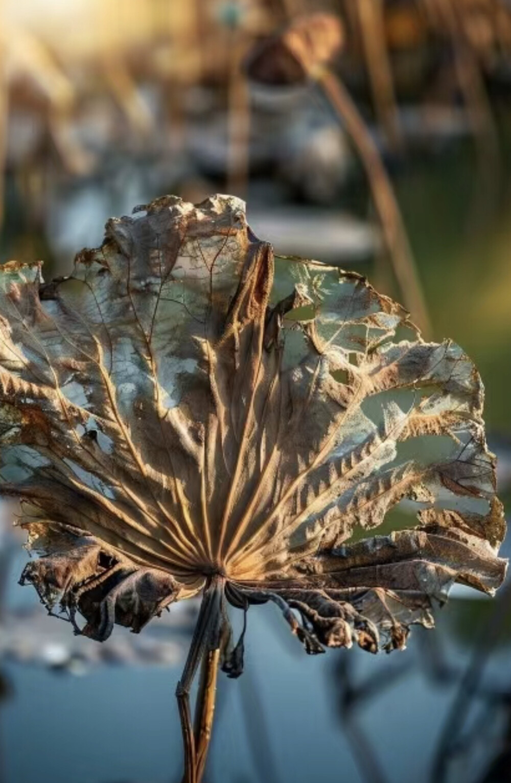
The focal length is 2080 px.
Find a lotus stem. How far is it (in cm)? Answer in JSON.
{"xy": [380, 197], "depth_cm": 207.5}
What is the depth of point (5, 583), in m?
1.49
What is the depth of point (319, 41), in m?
1.57
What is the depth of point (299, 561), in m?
0.95
